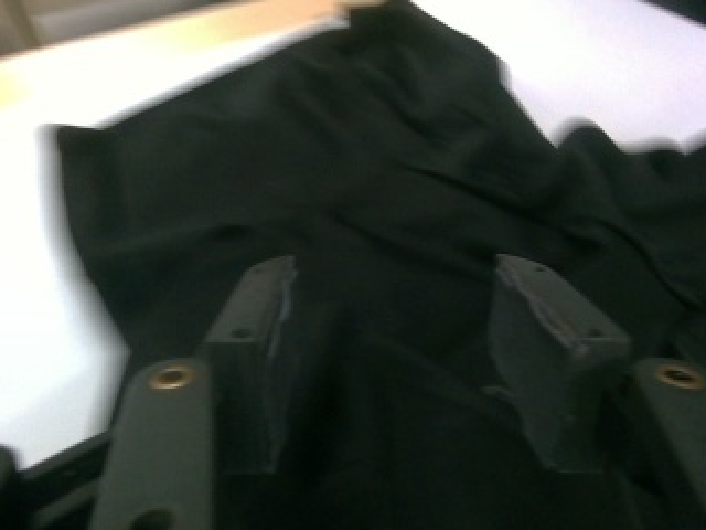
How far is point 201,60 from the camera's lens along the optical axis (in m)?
0.320

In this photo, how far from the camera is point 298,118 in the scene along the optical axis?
0.279 meters

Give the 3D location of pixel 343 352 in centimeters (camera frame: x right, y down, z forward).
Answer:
(-0.4, 3.3, 18.3)

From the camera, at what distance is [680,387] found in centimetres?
6.4

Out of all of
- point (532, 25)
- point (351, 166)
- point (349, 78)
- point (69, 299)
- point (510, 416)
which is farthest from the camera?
point (532, 25)

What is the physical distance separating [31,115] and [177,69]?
0.299 feet

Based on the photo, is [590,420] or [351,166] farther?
[351,166]

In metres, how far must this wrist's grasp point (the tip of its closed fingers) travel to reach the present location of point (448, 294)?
0.103

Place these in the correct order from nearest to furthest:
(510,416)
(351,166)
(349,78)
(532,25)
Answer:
1. (510,416)
2. (351,166)
3. (349,78)
4. (532,25)

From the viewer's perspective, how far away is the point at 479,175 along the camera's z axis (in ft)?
0.834

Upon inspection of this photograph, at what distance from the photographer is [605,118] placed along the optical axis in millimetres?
318

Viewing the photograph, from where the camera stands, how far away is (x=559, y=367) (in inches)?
2.87

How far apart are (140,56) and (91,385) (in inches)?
10.88

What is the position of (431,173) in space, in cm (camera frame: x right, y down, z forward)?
(4.1, -4.9, 25.4)

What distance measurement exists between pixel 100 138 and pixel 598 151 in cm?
27.4

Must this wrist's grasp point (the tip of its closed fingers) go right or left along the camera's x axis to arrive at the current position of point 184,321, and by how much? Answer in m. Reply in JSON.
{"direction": "left", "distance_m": 0.077}

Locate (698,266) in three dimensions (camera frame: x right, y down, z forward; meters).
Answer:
(0.153, 0.000, 0.213)

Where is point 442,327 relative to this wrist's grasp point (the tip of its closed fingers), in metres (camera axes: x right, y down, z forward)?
(0.029, 0.019, 0.087)

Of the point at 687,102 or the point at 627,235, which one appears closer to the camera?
the point at 627,235

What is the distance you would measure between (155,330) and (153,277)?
0.088 ft

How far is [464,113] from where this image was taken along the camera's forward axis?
0.279 m

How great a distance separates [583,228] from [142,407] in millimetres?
217

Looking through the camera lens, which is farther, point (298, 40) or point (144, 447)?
point (298, 40)

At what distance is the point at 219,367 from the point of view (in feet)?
0.227

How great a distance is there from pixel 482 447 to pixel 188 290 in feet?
0.433

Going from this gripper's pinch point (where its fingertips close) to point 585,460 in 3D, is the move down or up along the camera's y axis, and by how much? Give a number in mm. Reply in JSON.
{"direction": "down", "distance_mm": 23}

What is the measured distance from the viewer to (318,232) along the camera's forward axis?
0.228m
